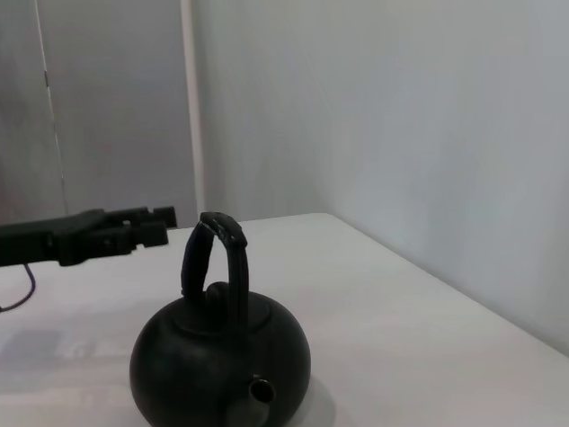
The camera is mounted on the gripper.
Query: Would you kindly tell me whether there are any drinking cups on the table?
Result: No, none are visible.
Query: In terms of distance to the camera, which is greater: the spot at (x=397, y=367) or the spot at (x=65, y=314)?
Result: The spot at (x=65, y=314), by depth.
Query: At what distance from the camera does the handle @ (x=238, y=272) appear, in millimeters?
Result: The handle @ (x=238, y=272) sits about 345 mm away.
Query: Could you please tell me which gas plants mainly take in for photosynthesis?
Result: Carbon dioxide.
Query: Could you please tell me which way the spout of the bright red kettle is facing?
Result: The kettle is actually black rather than bright red, and its spout faces roughly towards the camera.
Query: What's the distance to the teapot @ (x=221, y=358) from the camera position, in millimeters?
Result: Close to 347 mm.
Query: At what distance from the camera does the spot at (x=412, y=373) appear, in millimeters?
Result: 453 mm from the camera.
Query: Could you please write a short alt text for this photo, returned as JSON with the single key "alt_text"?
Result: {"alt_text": "A dark, rounded teapot with a tall looped handle on a white surface, with a black gripper-like device reaching in from the left."}
